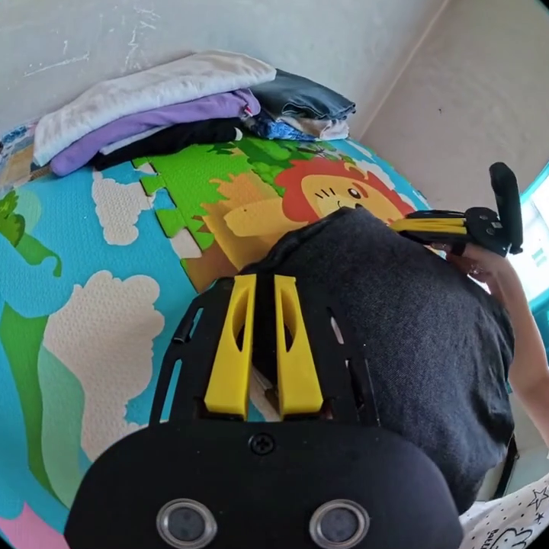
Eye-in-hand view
Give the 3D distance separating the surface at column 139, row 330 and the surface at column 366, row 169.
Estimated: 64.2 cm.
From the camera, how far is the surface at column 94, row 297?
The depth is 16.3 cm.
depth from camera for the surface at column 139, row 389
Estimated at 14.1 cm.
the depth at the surface at column 139, row 330?
16.6 cm from the camera.
Report the depth value at the surface at column 105, row 338.
The surface at column 105, row 338 sits about 15.0 cm away.
How far into the scene is the surface at column 216, row 226, counting from the camera?
The depth is 25.9 cm.
